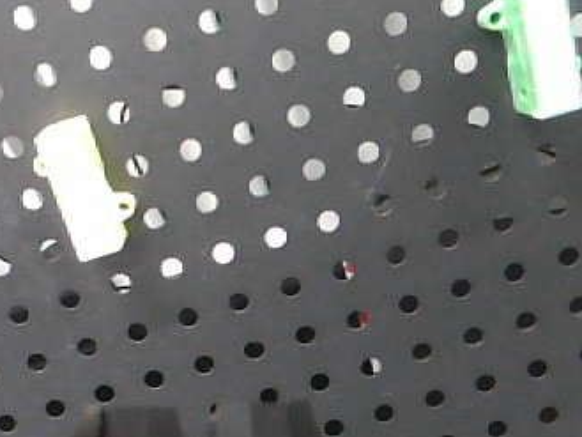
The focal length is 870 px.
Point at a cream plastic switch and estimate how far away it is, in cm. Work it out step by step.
Position in the image: (96, 209)
Edge pixels: (55, 122), (117, 251)
Size in the image = sqrt((117 - 55)^2 + (251 - 122)^2) = 143 px
Real size ≈ 3.8 cm
Depth = focal length * real size / size in the image = 870 * 3.8 / 143 = 23.1 cm
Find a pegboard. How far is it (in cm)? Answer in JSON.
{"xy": [520, 314], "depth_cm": 26.5}
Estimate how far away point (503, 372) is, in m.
0.262
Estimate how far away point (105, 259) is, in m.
0.252
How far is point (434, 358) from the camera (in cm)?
26.0
